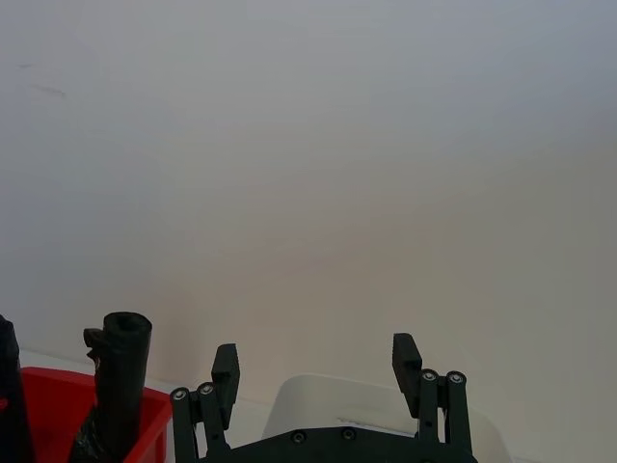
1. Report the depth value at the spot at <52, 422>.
~15.8 in
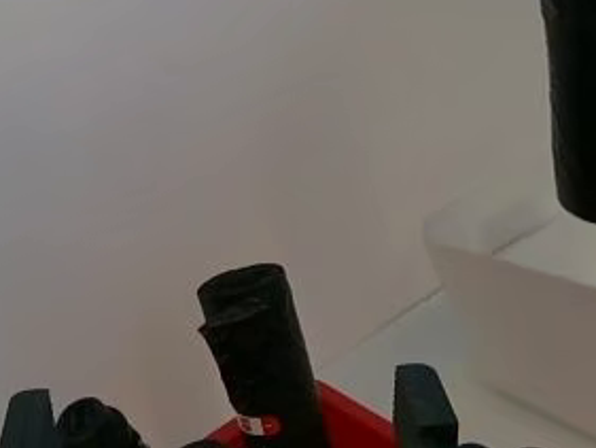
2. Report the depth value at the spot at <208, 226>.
~22.2 in
